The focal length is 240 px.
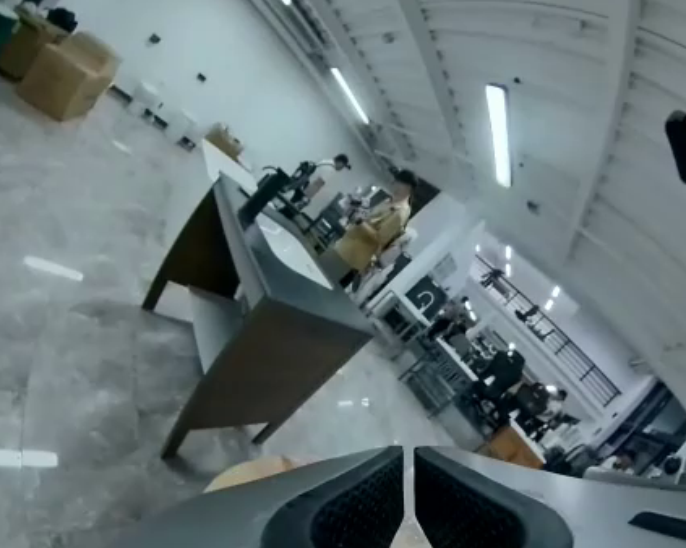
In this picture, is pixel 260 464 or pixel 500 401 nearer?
pixel 260 464

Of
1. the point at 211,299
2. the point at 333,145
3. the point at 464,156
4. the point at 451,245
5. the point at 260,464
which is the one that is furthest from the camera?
the point at 333,145

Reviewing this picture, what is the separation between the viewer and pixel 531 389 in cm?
248.4

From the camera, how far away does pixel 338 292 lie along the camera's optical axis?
90.9cm

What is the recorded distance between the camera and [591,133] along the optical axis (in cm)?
124.3

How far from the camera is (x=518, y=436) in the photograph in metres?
1.798

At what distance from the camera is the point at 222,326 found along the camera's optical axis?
3.740 ft

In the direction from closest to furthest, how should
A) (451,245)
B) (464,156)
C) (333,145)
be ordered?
(464,156)
(451,245)
(333,145)

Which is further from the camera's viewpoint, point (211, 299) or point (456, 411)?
point (456, 411)

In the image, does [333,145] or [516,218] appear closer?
[516,218]

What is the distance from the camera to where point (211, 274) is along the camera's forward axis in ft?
4.033

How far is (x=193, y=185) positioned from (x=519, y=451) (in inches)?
150.63

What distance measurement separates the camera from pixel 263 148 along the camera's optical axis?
4.628m

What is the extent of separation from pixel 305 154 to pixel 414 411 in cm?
491.0

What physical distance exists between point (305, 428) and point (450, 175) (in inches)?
169.26

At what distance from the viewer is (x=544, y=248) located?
2817 mm

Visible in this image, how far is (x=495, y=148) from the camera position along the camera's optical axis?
210.1cm

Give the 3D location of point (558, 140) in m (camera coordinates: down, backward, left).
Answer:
(-1.331, -1.601, -1.792)

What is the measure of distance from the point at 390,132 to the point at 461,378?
14.056 feet

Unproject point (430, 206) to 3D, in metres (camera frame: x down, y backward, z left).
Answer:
(-1.267, -4.292, -1.526)

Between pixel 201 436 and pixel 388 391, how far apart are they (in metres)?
1.960

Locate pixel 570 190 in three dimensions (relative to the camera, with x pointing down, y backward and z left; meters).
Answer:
(-0.988, -1.823, -2.181)

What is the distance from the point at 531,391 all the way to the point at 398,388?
1973 millimetres
